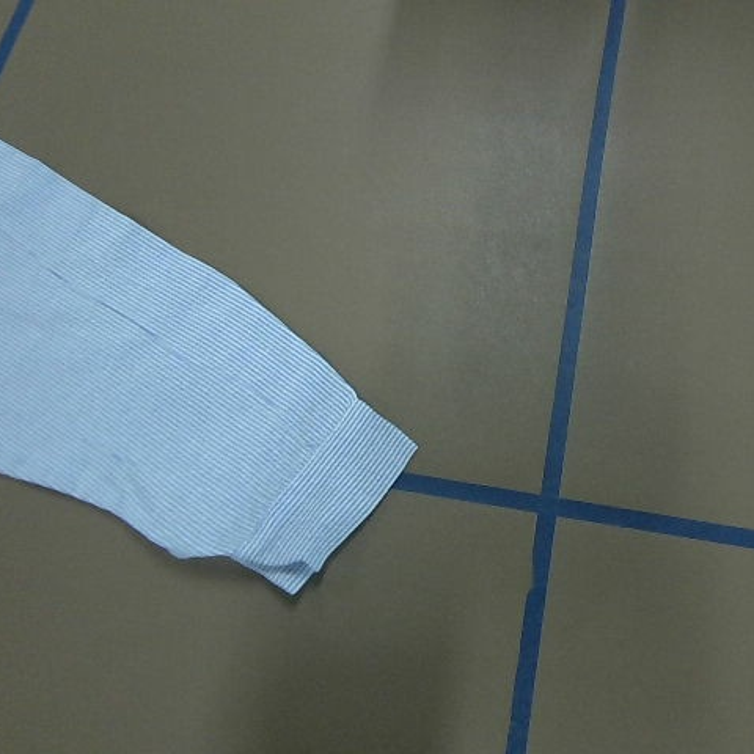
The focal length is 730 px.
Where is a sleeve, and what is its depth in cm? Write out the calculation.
Location: (132, 385)
Endpoints: (63, 492), (202, 264)
Apparent size = √((202 - 63)² + (492 - 264)²) = 267 px
Actual size ≈ 14.8 cm
Distance from the camera = focal length · actual size / apparent size = 730 · 14.8 / 267 = 40.5 cm
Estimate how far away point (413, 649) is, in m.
0.37
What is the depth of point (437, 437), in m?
0.40
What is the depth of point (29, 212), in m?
0.44
